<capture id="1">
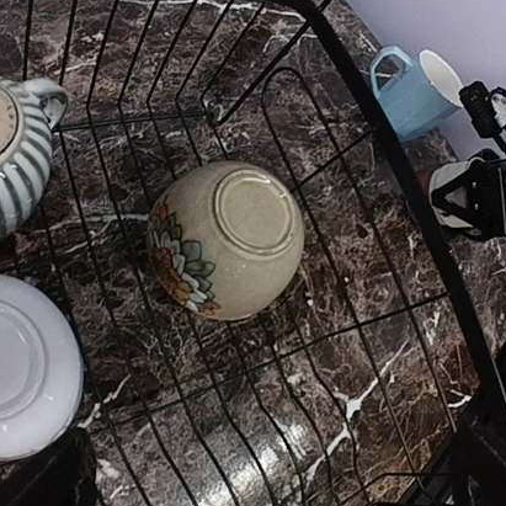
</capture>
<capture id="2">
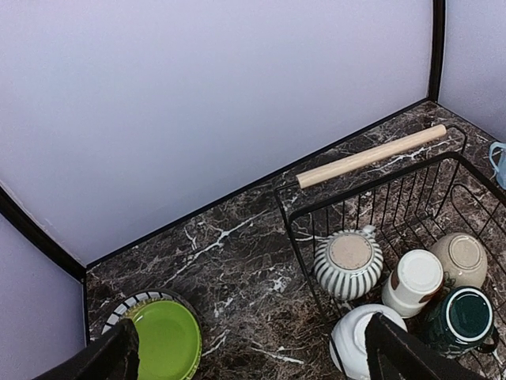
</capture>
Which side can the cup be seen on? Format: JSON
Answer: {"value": "right"}
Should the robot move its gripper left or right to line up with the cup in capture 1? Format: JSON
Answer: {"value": "right"}
